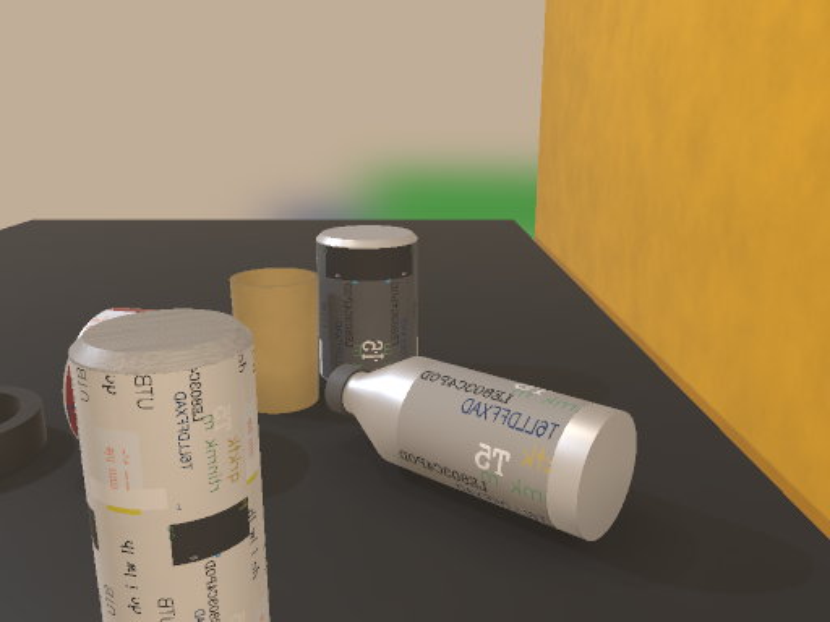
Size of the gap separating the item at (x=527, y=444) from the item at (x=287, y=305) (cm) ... 5
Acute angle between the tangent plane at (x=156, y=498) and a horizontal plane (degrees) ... 90
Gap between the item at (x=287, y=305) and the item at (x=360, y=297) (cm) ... 1
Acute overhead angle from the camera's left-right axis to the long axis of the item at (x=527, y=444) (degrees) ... 40
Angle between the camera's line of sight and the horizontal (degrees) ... 16
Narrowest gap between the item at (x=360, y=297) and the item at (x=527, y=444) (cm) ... 6
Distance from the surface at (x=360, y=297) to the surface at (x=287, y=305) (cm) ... 6
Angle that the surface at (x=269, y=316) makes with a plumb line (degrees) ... 2
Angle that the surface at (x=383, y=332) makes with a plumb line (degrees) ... 0
